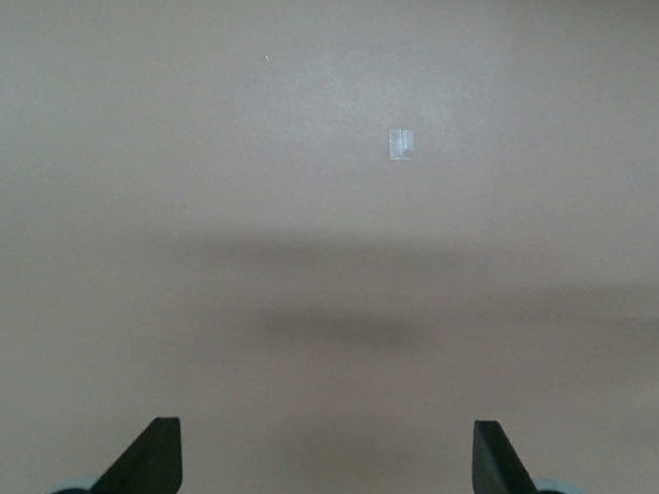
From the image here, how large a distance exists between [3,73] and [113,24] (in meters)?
0.124

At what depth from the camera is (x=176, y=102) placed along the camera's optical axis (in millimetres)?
510

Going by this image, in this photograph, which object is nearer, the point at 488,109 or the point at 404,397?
the point at 488,109

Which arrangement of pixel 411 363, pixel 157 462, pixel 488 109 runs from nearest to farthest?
pixel 157 462, pixel 488 109, pixel 411 363

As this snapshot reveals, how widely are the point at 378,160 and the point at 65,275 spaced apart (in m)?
0.359

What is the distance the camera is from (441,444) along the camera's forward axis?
0.563 metres

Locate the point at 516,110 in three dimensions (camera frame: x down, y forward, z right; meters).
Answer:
(-0.139, 0.491, 0.191)

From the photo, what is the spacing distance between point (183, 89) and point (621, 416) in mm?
599

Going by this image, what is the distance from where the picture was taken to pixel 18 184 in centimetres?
53.6

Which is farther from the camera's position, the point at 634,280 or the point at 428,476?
the point at 428,476

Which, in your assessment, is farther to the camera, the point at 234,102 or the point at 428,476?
the point at 428,476

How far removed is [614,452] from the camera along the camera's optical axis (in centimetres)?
55.3

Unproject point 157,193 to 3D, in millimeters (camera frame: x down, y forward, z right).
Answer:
(-56, 529, -179)

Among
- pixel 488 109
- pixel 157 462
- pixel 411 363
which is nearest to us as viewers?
pixel 157 462

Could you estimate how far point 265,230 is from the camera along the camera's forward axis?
53.0 cm

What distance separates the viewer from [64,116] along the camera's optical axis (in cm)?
52.0

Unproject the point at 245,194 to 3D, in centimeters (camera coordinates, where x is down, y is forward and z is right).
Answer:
(-5.5, 52.4, -8.7)

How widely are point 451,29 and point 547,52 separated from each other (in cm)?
9.9

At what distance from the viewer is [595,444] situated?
553 millimetres

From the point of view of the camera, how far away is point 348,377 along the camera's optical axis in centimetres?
55.5

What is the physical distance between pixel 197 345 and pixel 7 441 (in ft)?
0.840

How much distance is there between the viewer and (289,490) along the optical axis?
0.585 m

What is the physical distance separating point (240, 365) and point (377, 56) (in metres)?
0.361
